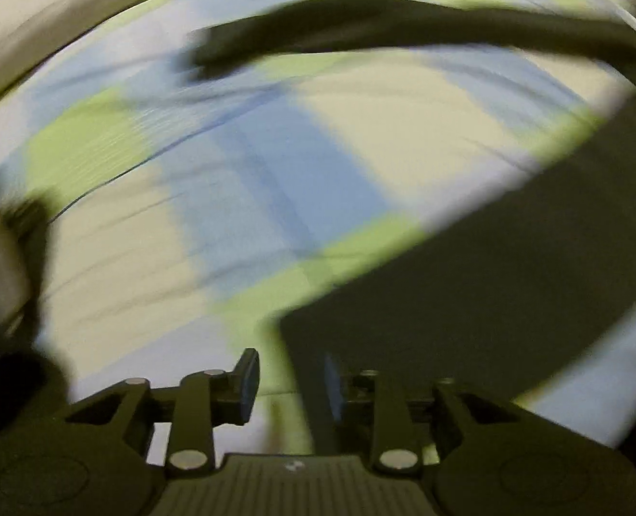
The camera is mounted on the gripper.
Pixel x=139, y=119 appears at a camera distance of 282 mm.
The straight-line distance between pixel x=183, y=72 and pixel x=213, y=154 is 124 mm.
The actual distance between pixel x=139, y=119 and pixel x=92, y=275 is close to 149 mm.
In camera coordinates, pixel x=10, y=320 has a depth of 191 mm.
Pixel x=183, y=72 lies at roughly 302 mm from the camera.
